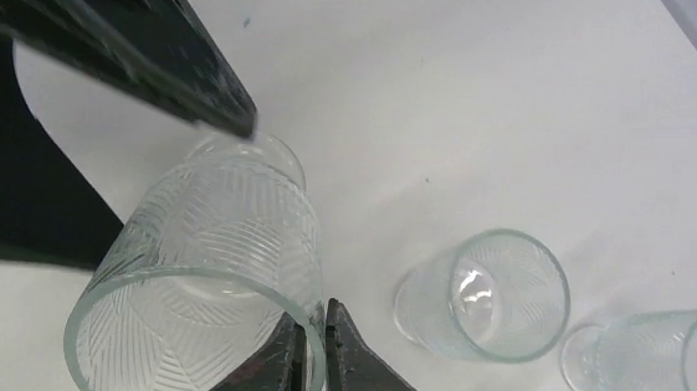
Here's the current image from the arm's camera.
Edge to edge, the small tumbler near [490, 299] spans 0.063 m.
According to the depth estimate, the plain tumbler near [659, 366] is 0.263 m from the camera.
